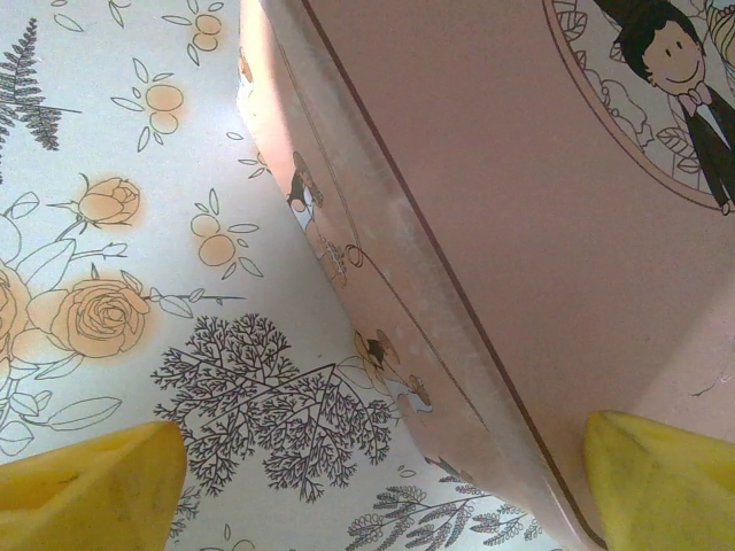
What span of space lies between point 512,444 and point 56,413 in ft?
0.45

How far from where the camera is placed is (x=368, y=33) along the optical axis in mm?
95

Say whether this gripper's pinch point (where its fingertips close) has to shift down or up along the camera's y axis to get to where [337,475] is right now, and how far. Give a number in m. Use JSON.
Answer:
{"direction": "down", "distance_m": 0.037}

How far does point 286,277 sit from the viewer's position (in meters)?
0.17

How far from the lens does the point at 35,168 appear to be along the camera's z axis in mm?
149

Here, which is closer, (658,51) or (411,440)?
(658,51)

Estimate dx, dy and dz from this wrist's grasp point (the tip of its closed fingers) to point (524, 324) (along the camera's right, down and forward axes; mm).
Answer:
(31, -24, 1)

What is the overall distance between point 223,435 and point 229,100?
0.12m

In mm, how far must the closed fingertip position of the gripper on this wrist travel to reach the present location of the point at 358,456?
77

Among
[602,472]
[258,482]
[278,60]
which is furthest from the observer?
[258,482]

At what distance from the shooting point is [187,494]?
0.14m

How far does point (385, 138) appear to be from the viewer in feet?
0.31

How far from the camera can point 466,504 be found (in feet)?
0.56

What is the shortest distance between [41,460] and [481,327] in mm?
83

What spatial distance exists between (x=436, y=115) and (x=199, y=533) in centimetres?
14.5

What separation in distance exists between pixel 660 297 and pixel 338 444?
0.11 metres

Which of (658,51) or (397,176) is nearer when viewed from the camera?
(397,176)

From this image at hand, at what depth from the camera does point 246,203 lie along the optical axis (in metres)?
0.17

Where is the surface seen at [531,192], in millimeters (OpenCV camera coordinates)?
(36, -19, 102)

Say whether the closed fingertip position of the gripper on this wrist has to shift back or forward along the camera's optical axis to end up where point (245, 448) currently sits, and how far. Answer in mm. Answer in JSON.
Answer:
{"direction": "forward", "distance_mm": 59}

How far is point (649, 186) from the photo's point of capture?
11.3 cm

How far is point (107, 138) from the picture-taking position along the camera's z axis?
158 millimetres

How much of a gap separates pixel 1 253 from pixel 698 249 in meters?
0.20

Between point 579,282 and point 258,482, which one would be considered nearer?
point 579,282

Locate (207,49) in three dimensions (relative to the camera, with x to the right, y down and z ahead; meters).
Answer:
(-0.065, -0.089, 0.175)

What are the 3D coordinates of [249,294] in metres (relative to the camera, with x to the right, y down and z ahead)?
(-0.044, 0.007, 0.162)

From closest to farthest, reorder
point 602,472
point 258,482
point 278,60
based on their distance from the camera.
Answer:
point 602,472
point 278,60
point 258,482
